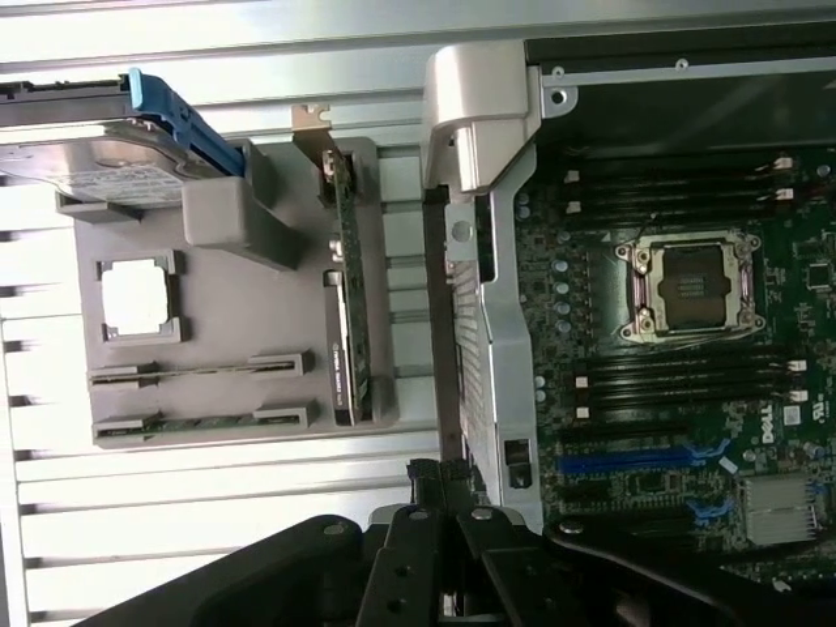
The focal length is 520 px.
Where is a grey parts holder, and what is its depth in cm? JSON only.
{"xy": [222, 217], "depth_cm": 22.5}
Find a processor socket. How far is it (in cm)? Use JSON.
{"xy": [692, 286], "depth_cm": 35.3}
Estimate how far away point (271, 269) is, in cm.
36.1
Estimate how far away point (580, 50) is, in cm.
20.1
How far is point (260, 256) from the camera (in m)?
0.280
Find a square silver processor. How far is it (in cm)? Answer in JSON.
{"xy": [137, 294], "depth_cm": 34.8}
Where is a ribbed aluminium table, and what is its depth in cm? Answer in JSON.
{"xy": [197, 511], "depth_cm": 37.5}
